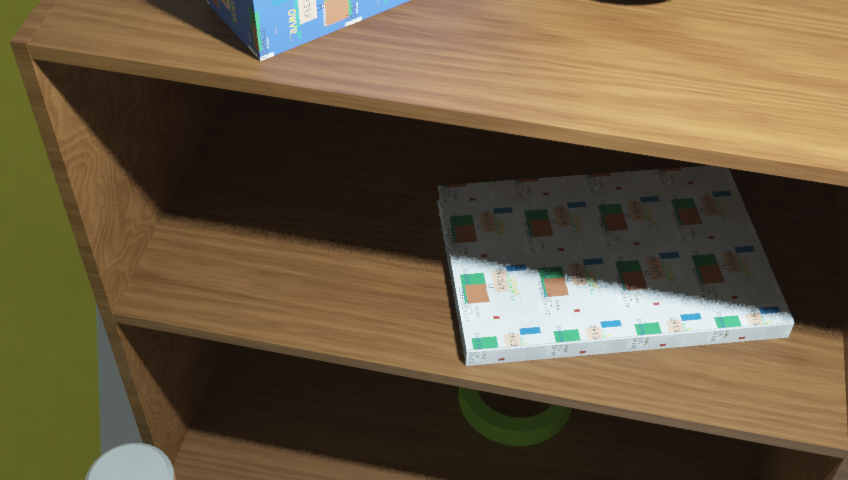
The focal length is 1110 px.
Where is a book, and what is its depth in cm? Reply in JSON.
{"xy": [606, 265], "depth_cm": 78.2}
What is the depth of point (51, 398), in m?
1.946
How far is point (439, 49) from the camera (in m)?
0.594
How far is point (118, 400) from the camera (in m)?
1.009
